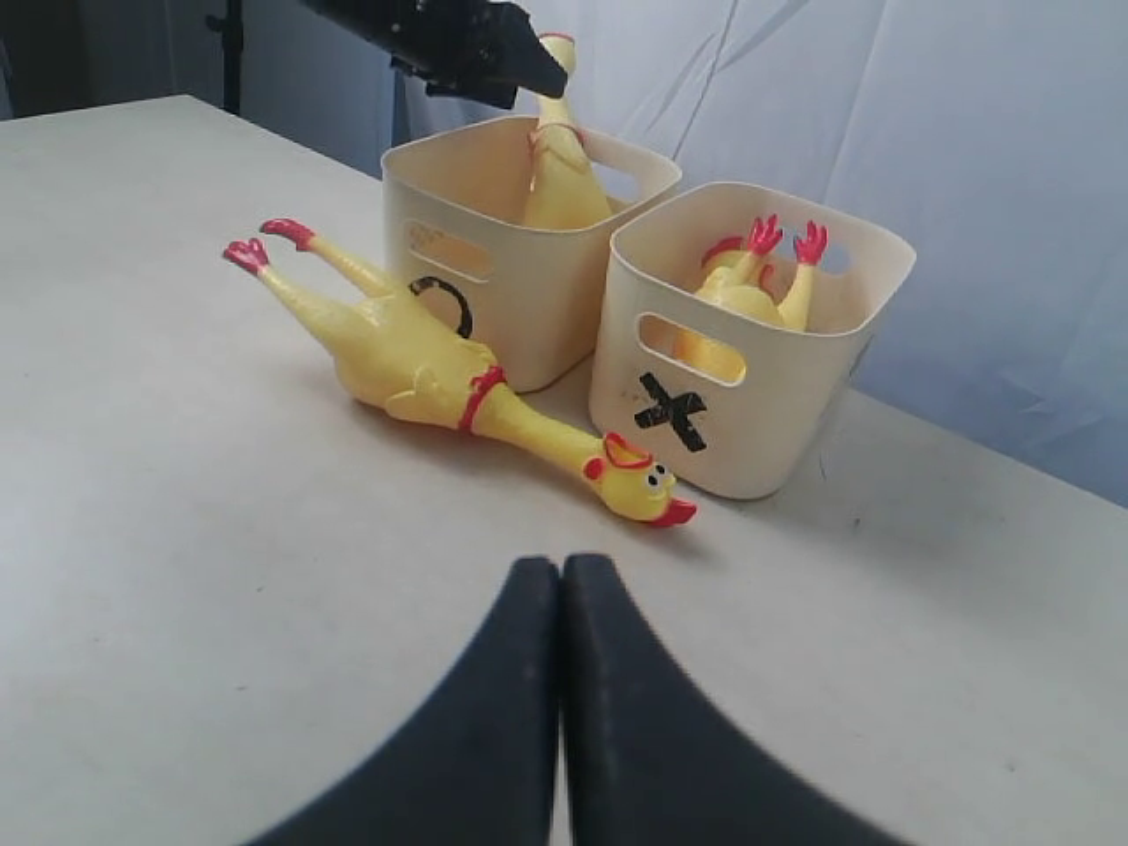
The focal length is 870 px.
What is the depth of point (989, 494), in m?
0.659
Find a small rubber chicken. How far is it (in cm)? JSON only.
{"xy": [400, 360], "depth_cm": 57.3}
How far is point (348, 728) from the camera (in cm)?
41.2
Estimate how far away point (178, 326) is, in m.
0.672
